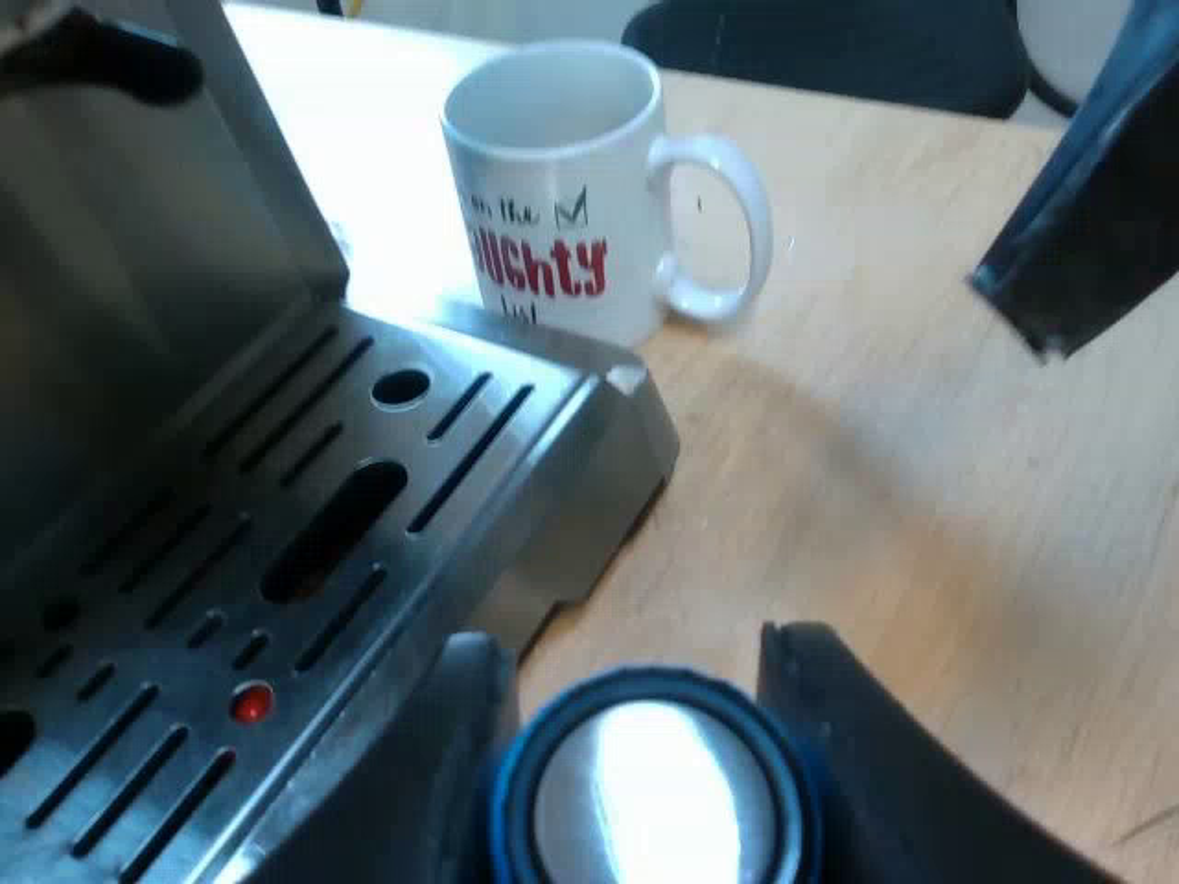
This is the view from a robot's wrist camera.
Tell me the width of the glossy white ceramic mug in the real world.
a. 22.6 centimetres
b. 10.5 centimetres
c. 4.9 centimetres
b
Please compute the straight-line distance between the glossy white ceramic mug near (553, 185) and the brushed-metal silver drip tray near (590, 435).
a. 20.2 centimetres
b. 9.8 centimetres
b
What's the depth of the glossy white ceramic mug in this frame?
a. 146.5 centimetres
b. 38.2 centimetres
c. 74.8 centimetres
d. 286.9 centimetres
b
